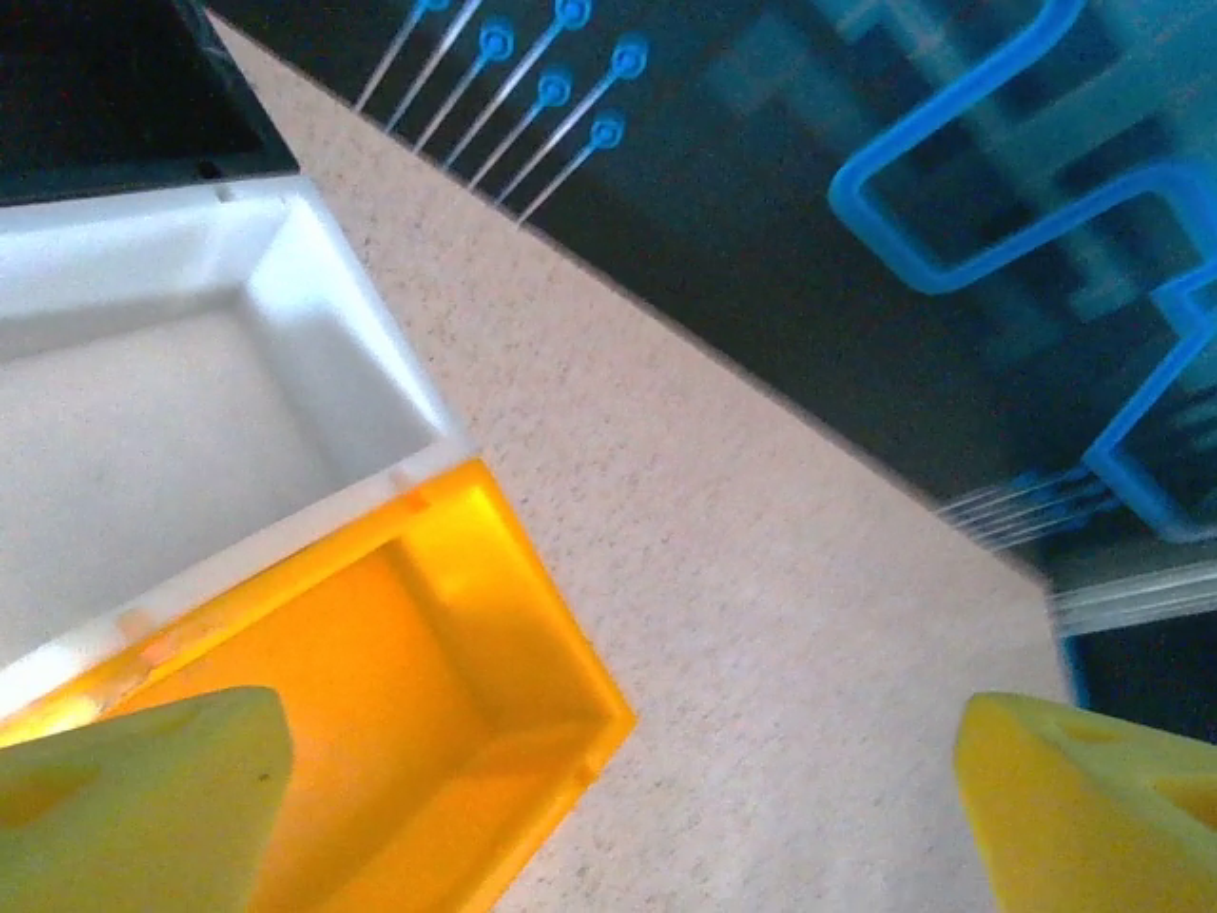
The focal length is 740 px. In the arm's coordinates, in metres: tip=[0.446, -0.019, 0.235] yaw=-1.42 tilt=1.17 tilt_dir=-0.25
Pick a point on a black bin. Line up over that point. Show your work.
Black bin: pixel (115, 96)
Spot straight below the gripper: (158, 825)
Gap right in the image ≈ -0.099 m
Gap up in the image ≈ 0.255 m
Image right, in the arm's axes = (cos(yaw), sin(yaw)) = (cos(-1.42), sin(-1.42)) = (0.150, -0.989)
Image up, in the arm's axes = (-sin(yaw), cos(yaw)) = (0.989, 0.150)
Move = gap right × image right + gap up × image up = -0.099 × (0.150, -0.989) + 0.255 × (0.989, 0.150) = (0.237, 0.136) m
Target = tip + move = (0.446, -0.019) + (0.237, 0.136) = (0.683, 0.117) m
Distance to move = √(0.237² + 0.136²) = 0.273 m
Lined up already (within 0.02 m)? 0.273 ≥ 0.02, so no
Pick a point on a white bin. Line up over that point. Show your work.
White bin: pixel (153, 381)
Spot straight below the gripper: (158, 825)
Gap right in the image ≈ -0.048 m
Gap up in the image ≈ 0.152 m
Image right, in the arm's axes = (cos(yaw), sin(yaw)) = (cos(-1.42), sin(-1.42)) = (0.150, -0.989)
Image up, in the arm's axes = (-sin(yaw), cos(yaw)) = (0.989, 0.150)
Move = gap right × image right + gap up × image up = -0.048 × (0.150, -0.989) + 0.152 × (0.989, 0.150) = (0.143, 0.070) m
Target = tip + move = (0.446, -0.019) + (0.143, 0.070) = (0.589, 0.051) m
Distance to move = √(0.143² + 0.070²) = 0.159 m
Lined up already (within 0.02 m)? 0.159 ≥ 0.02, so no
